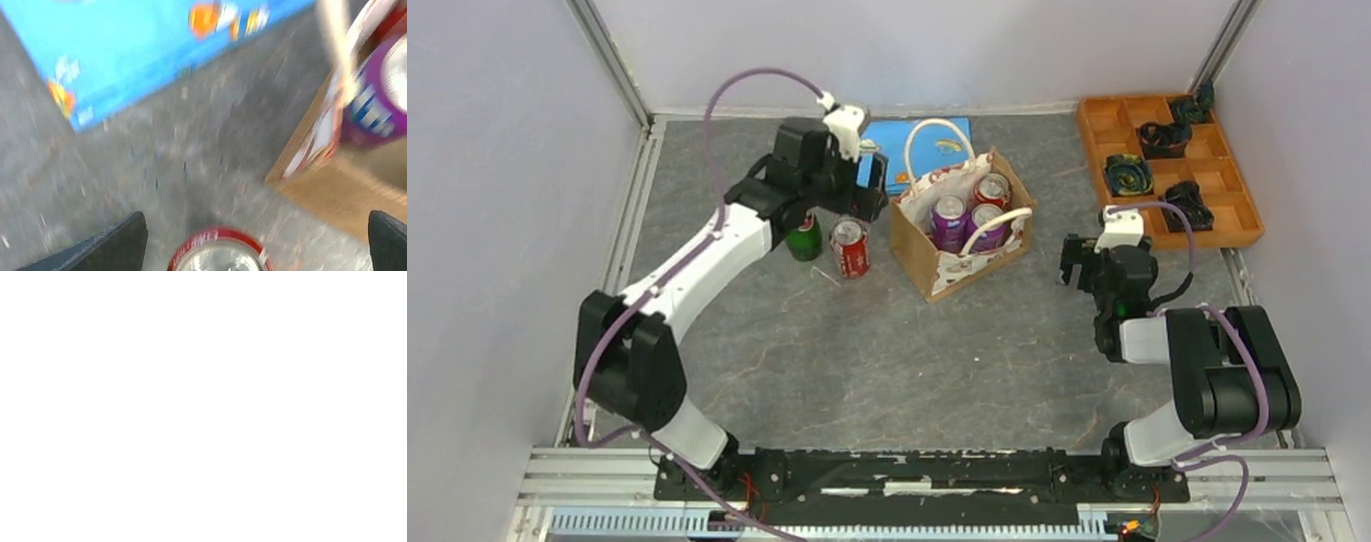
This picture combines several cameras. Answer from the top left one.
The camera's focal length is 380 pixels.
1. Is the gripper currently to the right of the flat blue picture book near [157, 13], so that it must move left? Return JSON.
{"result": true}
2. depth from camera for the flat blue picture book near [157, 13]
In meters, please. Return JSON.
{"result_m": 0.331}
